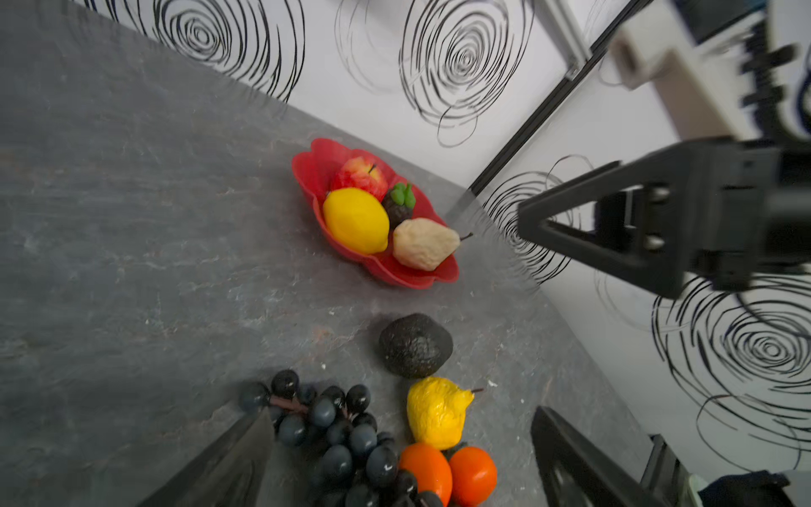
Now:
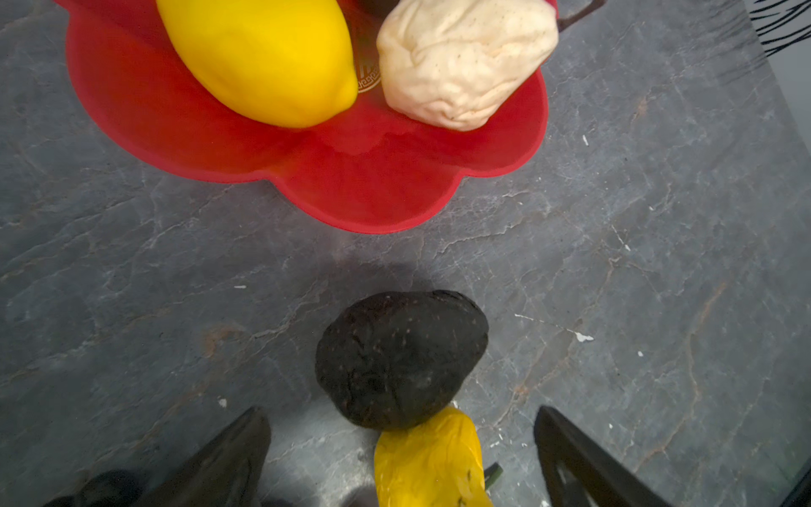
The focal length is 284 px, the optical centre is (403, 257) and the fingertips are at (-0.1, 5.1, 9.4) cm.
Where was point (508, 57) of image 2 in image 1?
[445, 244]
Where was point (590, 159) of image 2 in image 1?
[476, 303]
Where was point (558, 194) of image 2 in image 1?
[465, 313]
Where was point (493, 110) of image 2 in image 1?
[438, 263]
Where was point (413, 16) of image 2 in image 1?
[412, 226]
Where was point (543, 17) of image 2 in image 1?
[455, 235]
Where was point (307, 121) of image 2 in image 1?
[369, 251]
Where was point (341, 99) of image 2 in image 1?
[382, 247]
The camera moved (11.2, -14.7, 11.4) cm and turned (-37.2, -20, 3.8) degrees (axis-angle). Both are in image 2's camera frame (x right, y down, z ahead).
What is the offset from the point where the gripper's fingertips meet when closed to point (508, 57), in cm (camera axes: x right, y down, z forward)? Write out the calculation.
Match in image 1: (445, 244)
Lens distortion: small
Corrected for the turn = (445, 244) rotated by (37.2, 20, -3.8) degrees = (586, -13)
Shift in x = 586 - 508 = 78 px
Pixels from centre = 586 - 403 = 183 px
Depth = (focal length * move right - pixels from centre * move ahead) / shift = (284 * 11.2 - 183 * 11.4) / 78 = (3180.8 - 2086.2) / 78 = 1094.6 / 78 = 14.0 cm
Right of the camera ≈ 5.2 cm
Down from the camera ≈ -9.3 cm
Offset = (right, down, depth) - fingertips = (5.2, -9.3, 14.0) - (-0.1, 5.1, 9.4) = (5.3, -14.4, 4.6) cm
Between the fingers? no
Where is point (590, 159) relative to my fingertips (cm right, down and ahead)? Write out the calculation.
Match in image 1: (476, 303)
Lens distortion: small, but non-square pixels can throw off triangulation
Depth by eye ≈ 23.6 cm
Right of the camera ≈ 15.6 cm
Down from the camera ≈ -7.6 cm
Offset = (right, down, depth) - fingertips = (15.6, -7.6, 23.6) - (-0.1, 5.1, 9.4) = (15.7, -12.7, 14.2) cm
Between the fingers? no
